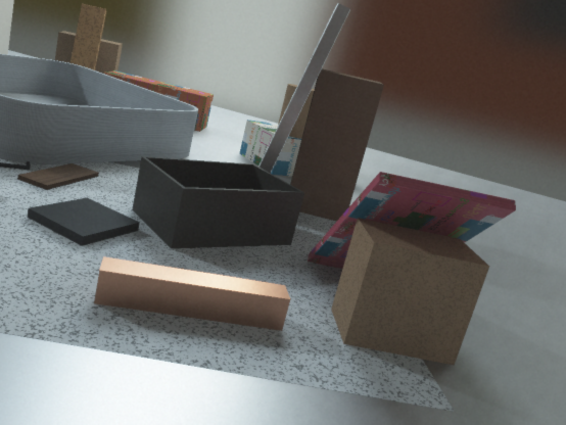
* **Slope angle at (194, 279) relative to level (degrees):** 1 deg
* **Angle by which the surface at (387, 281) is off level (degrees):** 90 deg
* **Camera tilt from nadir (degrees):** 73 deg
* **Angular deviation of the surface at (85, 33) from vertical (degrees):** 17 deg
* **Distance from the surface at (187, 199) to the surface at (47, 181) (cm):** 14 cm
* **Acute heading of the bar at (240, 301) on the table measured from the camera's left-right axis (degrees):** 11 deg
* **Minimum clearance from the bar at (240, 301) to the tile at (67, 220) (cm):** 6 cm
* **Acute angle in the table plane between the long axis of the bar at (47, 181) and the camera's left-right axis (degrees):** 73 deg
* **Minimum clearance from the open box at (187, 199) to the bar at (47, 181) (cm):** 7 cm
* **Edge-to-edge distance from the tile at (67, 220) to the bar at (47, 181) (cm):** 4 cm
